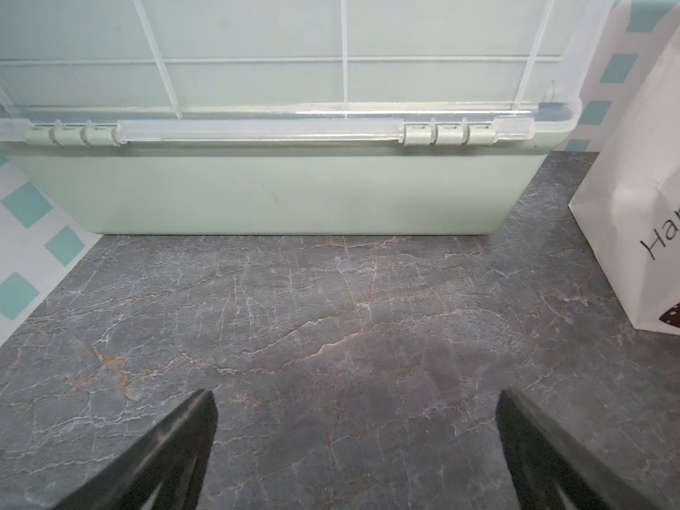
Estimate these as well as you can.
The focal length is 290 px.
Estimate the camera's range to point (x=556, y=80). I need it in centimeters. Its depth is about 16.8 cm.
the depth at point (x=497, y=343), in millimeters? 198 mm from the camera.
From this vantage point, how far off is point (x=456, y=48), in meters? It's about 0.157 m away.
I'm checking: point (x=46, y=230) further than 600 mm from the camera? no
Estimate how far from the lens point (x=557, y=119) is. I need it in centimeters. 17.8 cm, roughly.
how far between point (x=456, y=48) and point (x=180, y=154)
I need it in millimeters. About 191 mm apart.
